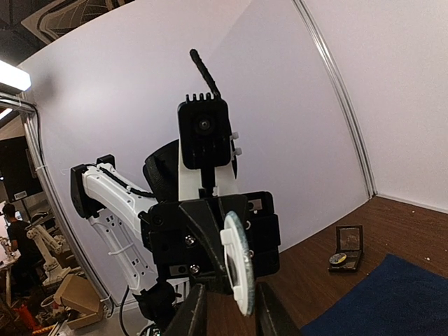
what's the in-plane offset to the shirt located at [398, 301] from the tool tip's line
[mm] 308 right, 258 down
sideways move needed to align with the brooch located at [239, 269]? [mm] 3 right
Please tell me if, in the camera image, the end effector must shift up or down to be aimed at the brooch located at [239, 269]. up
